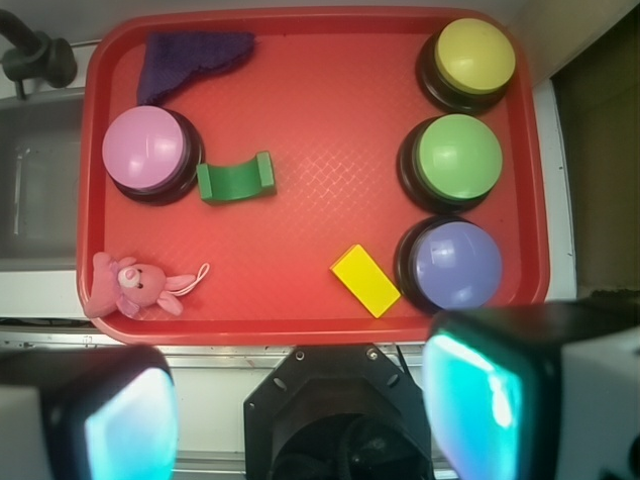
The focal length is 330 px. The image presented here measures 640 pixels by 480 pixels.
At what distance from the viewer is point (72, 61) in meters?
0.292

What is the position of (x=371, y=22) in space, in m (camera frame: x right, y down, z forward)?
(0.049, -0.204, 0.307)

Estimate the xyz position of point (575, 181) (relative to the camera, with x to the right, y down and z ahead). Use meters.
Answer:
(0.242, -0.056, 0.308)

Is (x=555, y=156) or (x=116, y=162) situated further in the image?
(x=555, y=156)

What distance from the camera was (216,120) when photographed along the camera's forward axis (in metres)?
0.298

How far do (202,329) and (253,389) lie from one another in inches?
2.67

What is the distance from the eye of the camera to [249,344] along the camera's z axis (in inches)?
10.85

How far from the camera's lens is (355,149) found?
303mm

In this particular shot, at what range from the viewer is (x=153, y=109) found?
0.861 ft

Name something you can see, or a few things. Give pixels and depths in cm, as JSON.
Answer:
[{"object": "green block", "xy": [235, 179], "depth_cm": 27.6}, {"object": "green button", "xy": [457, 159], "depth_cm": 26.9}]

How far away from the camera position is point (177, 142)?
263 mm

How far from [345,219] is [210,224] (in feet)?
0.392

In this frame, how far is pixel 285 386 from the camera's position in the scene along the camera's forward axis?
0.271m

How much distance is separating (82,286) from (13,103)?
0.211 meters

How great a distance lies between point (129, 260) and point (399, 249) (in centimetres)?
22.9

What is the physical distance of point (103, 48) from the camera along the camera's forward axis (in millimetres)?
287
